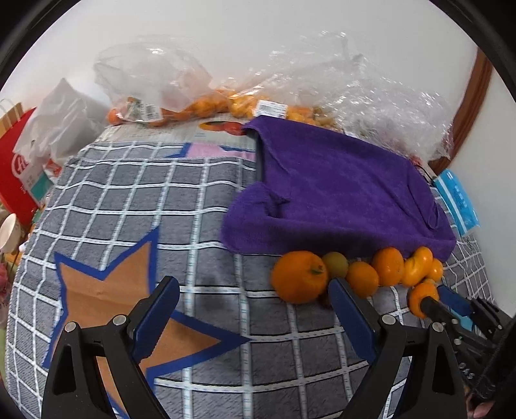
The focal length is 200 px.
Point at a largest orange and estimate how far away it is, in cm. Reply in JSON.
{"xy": [298, 275], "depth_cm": 13.5}
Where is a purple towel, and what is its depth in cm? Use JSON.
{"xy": [330, 191], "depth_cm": 24.0}
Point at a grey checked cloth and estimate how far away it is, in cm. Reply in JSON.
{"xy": [300, 367], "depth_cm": 11.8}
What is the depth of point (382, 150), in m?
0.297
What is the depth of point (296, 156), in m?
0.270
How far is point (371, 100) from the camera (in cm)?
27.5
